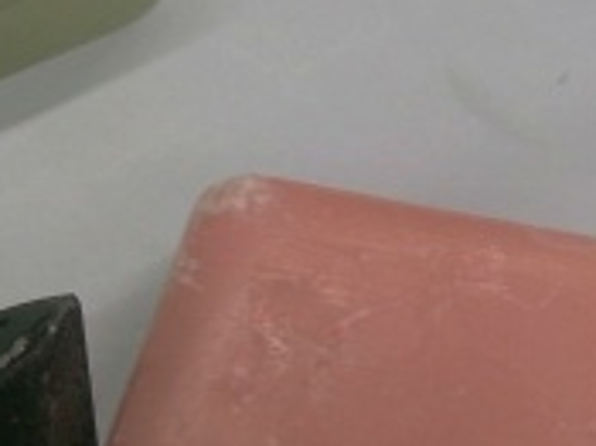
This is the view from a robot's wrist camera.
Q: Is pixel (97, 5) or pixel (369, 274) the nearer one? Use a full sentence.
A: Between pixel (97, 5) and pixel (369, 274), the one that comes first in depth is pixel (369, 274).
Q: From the camera's viewpoint, is pixel (212, 124) closer in than pixel (325, 199)? Write 1 for yes and 0 for no.
A: 0
Q: Which of pixel (495, 25) and pixel (165, 372) is at the greater distance from the camera? Use a full sentence.
A: Of pixel (495, 25) and pixel (165, 372), the more remote from the camera is pixel (495, 25).
Q: the depth at pixel (151, 192) (centimetres)? Use a full sentence.
A: The distance from the camera to pixel (151, 192) is 12.9 centimetres.
Q: So how far is pixel (97, 5) from pixel (369, 274) (centimetres)? Use a full sentence.
A: The 3D distance between pixel (97, 5) and pixel (369, 274) comes to 8.2 centimetres.
